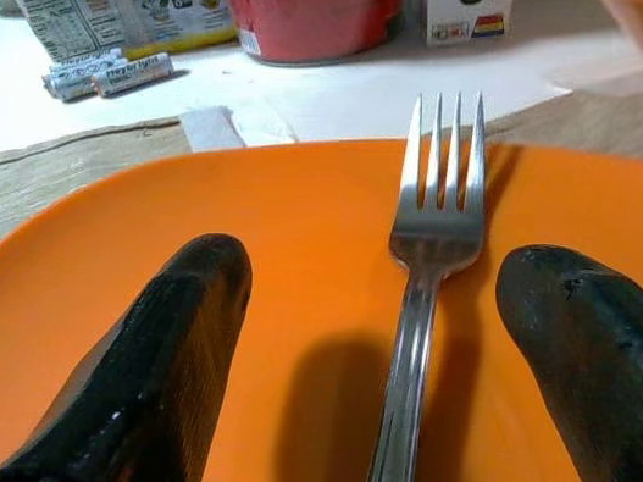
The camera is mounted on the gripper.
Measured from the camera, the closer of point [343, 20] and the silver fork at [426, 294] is the silver fork at [426, 294].
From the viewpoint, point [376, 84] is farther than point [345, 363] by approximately 13 centimetres.
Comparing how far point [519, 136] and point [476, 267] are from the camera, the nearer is point [476, 267].
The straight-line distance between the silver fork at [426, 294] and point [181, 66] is 26 centimetres.
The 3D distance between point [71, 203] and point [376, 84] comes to 16 centimetres.
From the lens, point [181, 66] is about 31 centimetres away.
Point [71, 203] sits 16 centimetres from the camera.
